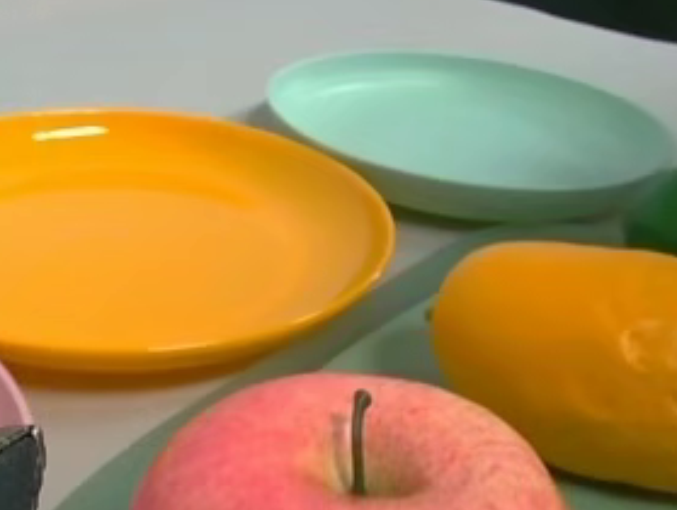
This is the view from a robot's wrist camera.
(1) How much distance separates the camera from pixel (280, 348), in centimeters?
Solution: That's 29.2 cm.
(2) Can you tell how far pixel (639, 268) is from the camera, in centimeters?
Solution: I'd estimate 25.1 cm.
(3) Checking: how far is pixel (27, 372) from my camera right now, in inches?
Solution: Close to 10.5 in.
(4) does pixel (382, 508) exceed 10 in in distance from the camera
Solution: No
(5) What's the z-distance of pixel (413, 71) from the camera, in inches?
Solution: Approximately 22.4 in.
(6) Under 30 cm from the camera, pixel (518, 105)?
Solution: No
